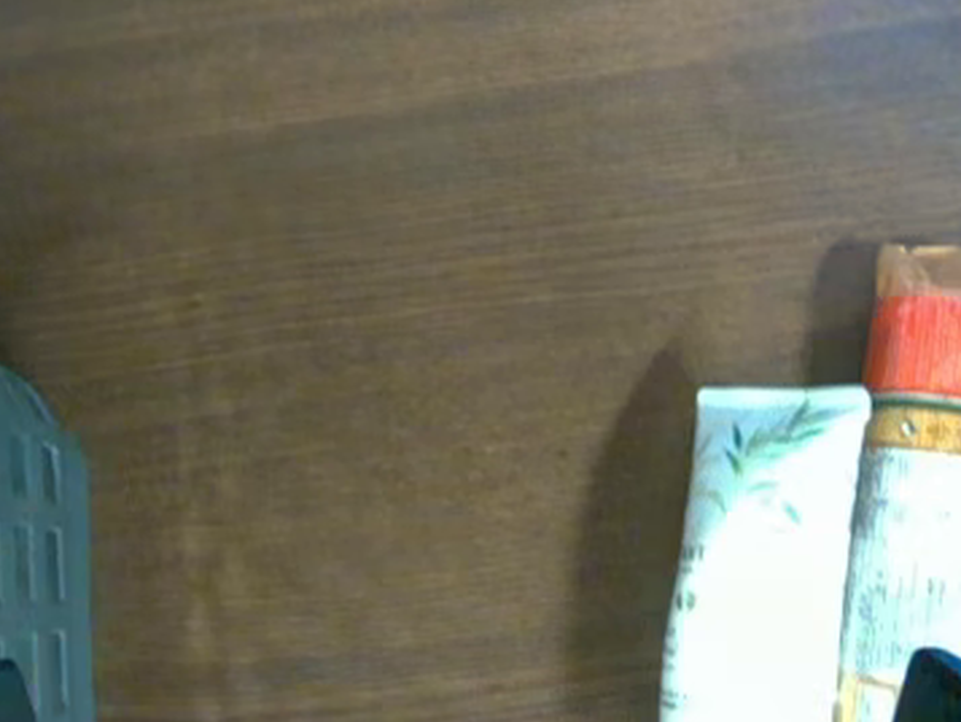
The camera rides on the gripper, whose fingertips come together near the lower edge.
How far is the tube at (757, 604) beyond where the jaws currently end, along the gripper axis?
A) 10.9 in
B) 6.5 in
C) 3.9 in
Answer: B
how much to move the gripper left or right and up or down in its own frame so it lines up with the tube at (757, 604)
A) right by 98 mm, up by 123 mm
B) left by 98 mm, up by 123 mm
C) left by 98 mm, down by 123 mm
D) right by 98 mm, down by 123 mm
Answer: D
